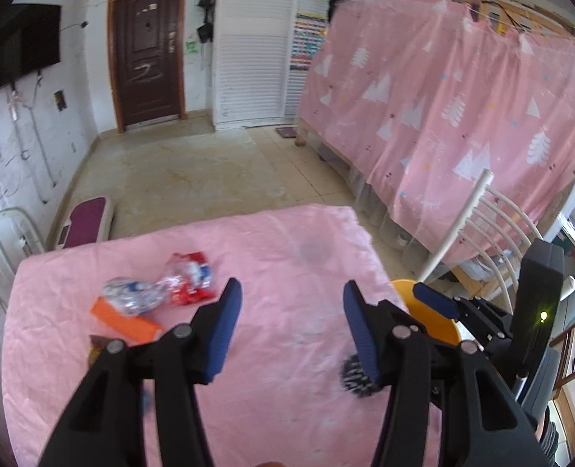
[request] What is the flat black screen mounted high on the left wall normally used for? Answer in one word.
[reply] Watching
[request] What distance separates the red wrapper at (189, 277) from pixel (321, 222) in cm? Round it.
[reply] 20 cm
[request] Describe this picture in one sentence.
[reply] A black robot gripper reaches over a table with a pink cover and a few small items on it, in a room with a tiled floor and a pink patterned curtain.
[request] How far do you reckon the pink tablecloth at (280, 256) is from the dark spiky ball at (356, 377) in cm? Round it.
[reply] 16 cm
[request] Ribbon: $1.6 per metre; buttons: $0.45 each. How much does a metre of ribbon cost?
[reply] A metre of ribbon costs $1.6.
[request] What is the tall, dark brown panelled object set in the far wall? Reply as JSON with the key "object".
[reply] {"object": "door"}
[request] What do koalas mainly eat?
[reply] Koalas mainly eat eucalyptus leaves.
